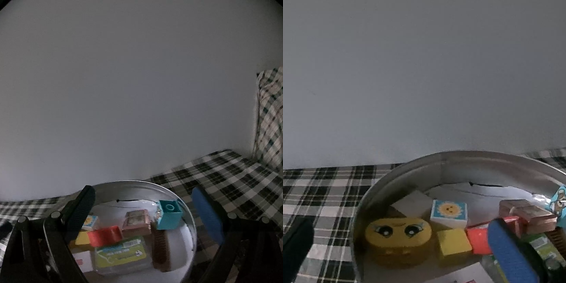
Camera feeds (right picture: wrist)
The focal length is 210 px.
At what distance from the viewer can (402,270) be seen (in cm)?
16.9

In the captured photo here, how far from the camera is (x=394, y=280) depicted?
160 millimetres

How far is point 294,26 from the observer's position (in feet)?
0.837

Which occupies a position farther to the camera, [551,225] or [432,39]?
[432,39]

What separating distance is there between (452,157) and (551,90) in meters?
0.278

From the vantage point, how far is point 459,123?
370 mm

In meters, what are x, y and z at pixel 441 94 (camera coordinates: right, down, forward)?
(0.029, -0.078, 0.344)

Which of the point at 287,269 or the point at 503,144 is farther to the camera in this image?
the point at 503,144

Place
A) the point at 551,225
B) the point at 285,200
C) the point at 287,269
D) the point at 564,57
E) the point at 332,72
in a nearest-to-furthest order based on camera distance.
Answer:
the point at 287,269 < the point at 551,225 < the point at 285,200 < the point at 332,72 < the point at 564,57

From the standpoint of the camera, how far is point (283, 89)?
29.4 centimetres

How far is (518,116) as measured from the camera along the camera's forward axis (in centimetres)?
38.3

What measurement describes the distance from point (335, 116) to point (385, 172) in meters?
0.129

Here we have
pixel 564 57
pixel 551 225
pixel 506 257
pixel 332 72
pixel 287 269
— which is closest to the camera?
pixel 287 269

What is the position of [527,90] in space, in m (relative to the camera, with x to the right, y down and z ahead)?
(0.201, -0.100, 0.363)

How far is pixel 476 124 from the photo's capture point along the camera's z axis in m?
0.376

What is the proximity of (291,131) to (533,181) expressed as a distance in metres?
0.405

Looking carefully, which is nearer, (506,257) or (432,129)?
(506,257)

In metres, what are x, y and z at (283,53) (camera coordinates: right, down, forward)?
(-0.227, -0.155, 0.269)

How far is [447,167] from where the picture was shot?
0.914 ft

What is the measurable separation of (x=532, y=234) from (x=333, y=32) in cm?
37.6

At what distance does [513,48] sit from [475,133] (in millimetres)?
175

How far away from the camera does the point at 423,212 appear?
220 mm

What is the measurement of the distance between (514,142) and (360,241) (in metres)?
0.356
